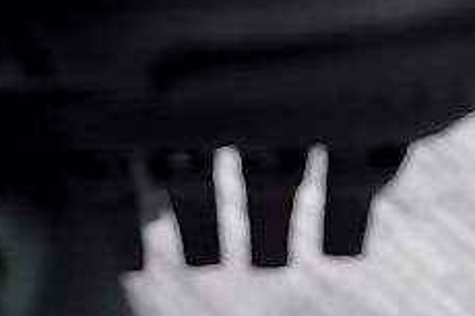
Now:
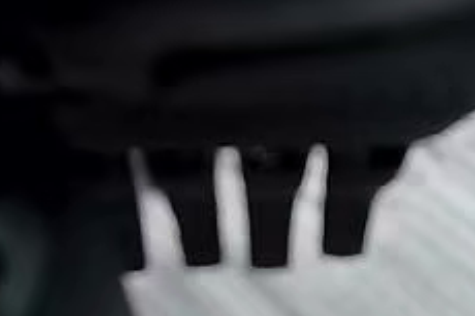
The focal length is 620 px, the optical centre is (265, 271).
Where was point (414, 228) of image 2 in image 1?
[380, 279]
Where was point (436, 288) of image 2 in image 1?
out of view
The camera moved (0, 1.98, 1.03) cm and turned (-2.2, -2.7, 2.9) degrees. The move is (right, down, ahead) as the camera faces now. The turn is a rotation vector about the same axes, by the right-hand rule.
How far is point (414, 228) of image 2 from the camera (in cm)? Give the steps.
Match in image 1: (380, 279)
Lens distortion: small
With the camera's turn undone = (380, 279) rotated by (2.2, 2.7, -2.9) degrees = (410, 249)
Parallax in y = 249 − 228 = 21 px
Pixels from centre = 249 − 271 = -22 px
Depth = (focal length × move down − pixels from centre × move ahead) / parallax = (620 × 1.98 − (-22) × 1.03) / 21 = (1227.6 − (-22.66)) / 21 = 1250.26 / 21 = 59.5 cm
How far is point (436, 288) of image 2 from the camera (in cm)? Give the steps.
Match in image 1: out of view, so can't triangulate
Depth by eye ≈ 57.6 cm
